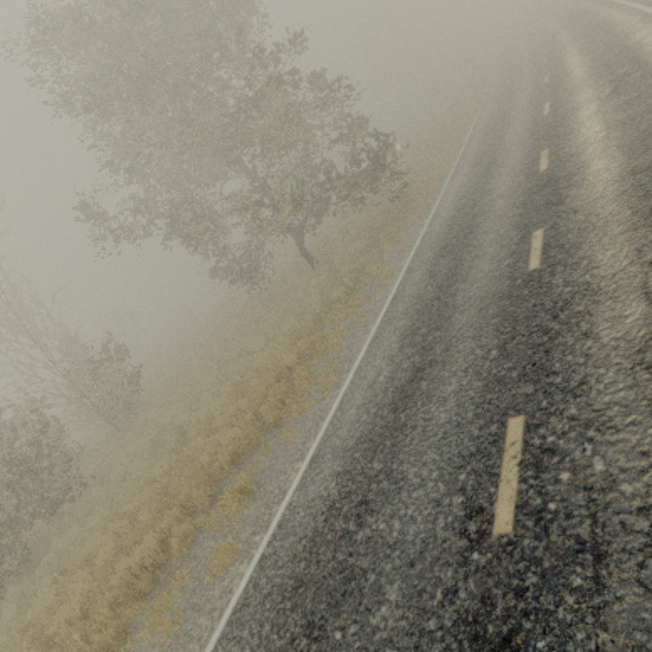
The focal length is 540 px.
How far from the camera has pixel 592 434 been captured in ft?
16.7

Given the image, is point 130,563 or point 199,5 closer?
point 130,563

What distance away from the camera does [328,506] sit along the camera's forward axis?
6.94 meters

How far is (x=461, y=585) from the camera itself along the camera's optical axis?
4587mm

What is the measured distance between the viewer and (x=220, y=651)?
598cm

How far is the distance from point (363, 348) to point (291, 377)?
2777mm

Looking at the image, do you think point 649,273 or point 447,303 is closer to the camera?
point 649,273

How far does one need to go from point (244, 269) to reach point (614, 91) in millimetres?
15047

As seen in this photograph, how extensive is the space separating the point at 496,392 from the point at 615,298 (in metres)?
1.72

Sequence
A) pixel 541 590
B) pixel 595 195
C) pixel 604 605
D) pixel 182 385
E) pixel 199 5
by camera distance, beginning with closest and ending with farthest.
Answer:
pixel 604 605 → pixel 541 590 → pixel 595 195 → pixel 199 5 → pixel 182 385

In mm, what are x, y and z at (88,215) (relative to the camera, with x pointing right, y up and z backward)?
(-9233, 4251, -19661)

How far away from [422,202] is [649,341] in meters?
15.1

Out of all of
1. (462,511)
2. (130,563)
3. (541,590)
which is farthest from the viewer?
(130,563)

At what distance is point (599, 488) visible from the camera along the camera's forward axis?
4576 mm

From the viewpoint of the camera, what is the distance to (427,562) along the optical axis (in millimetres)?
5031

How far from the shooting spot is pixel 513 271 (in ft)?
29.9

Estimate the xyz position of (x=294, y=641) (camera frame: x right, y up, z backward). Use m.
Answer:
(-0.34, -3.07, -5.29)

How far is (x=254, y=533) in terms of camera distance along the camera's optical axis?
8.03 meters

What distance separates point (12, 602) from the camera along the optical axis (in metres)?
12.4

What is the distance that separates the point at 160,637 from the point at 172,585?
3.11 feet

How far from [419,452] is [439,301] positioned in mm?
4268

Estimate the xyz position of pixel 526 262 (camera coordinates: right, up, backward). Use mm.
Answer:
(3111, 1008, -9027)

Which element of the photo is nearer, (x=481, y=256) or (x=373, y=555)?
(x=373, y=555)
